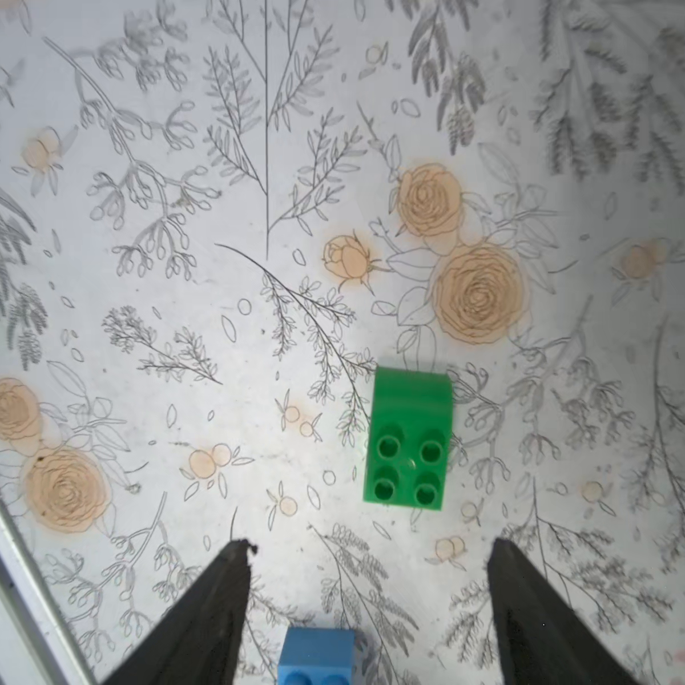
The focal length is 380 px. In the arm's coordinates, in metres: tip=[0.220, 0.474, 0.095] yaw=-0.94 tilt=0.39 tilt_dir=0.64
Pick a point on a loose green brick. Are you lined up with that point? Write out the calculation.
Loose green brick: pixel (410, 440)
Where the gripper would land: (371, 473)
Error right in the picture ≈ 0.014 m
Error up in the picture ≈ 0.012 m
Picture right, in the arm's axes = (cos(yaw), sin(yaw)) = (cos(-0.94), sin(-0.94)) = (0.590, -0.808)
Picture up, in the arm's axes = (-sin(yaw), cos(yaw)) = (0.808, 0.590)
Move = error right × picture right + error up × picture up = 0.014 × (0.590, -0.808) + 0.012 × (0.808, 0.590) = (0.018, -0.004) m
Goal = tip + move = (0.220, 0.474) + (0.018, -0.004) = (0.238, 0.470) m
Distance to move = √(0.018² + (-0.004)²) = 0.018 m
Lined up (within 0.02 m)? 0.018 < 0.02, so yes
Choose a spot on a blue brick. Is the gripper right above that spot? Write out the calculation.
Blue brick: pixel (317, 656)
Where the gripper would land: (371, 473)
Error right in the picture ≈ -0.024 m
Error up in the picture ≈ -0.083 m
Picture right, in the arm's axes = (cos(yaw), sin(yaw)) = (cos(-0.94), sin(-0.94)) = (0.590, -0.808)
Picture up, in the arm's axes = (-sin(yaw), cos(yaw)) = (0.808, 0.590)
Move = error right × picture right + error up × picture up = -0.024 × (0.590, -0.808) + (-0.083) × (0.808, 0.590) = (-0.081, -0.030) m
Goal = tip + move = (0.220, 0.474) + (-0.081, -0.030) = (0.139, 0.444) m
Distance to move = √((-0.081)² + (-0.030)²) = 0.086 m
Lined up (within 0.02 m)? 0.086 ≥ 0.02, so no
